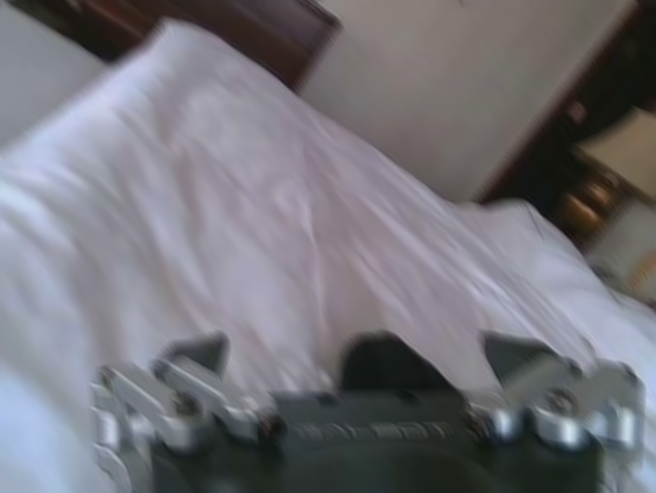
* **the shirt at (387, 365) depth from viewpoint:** 50.7 centimeters
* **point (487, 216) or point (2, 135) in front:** point (2, 135)
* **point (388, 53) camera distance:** 345.5 centimeters
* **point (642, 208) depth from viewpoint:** 265.5 centimeters
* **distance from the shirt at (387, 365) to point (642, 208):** 260.4 centimeters
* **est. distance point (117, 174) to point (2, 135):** 39.3 centimeters
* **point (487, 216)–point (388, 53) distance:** 201.9 centimeters
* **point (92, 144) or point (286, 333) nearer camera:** point (286, 333)
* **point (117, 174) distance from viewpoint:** 55.3 centimeters
